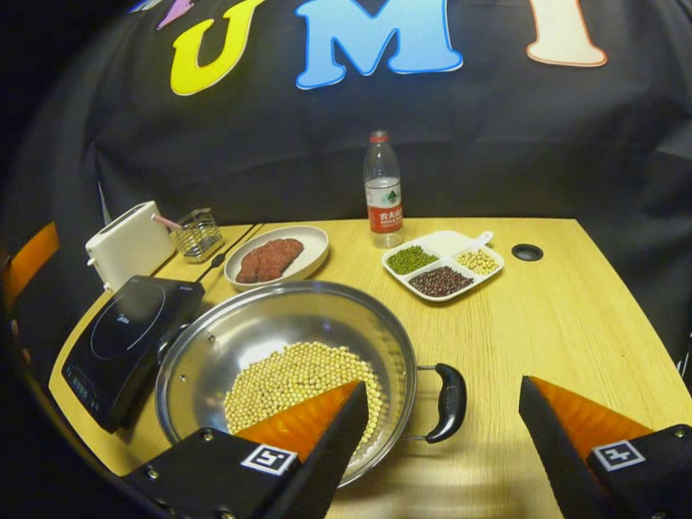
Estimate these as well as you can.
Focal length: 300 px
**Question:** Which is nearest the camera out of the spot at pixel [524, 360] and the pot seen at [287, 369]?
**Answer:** spot at pixel [524, 360]

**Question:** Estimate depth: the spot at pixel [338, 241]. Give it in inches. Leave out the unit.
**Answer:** 23.4

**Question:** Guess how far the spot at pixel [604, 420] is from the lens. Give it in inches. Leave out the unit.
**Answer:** 2.5

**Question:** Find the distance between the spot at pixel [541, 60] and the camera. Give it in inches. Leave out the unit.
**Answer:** 12.9

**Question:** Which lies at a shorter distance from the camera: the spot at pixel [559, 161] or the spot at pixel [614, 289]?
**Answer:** spot at pixel [614, 289]

